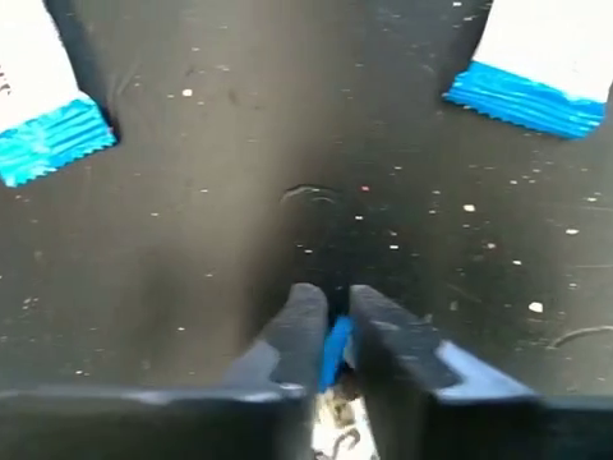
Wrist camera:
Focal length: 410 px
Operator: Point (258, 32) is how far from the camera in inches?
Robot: 3.6 in
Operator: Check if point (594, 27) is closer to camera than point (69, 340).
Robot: Yes
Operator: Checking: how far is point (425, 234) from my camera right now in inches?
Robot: 3.7 in
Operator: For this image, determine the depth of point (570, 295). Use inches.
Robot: 3.8 in
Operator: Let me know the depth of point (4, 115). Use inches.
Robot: 3.6 in
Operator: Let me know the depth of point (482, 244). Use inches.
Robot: 3.7 in
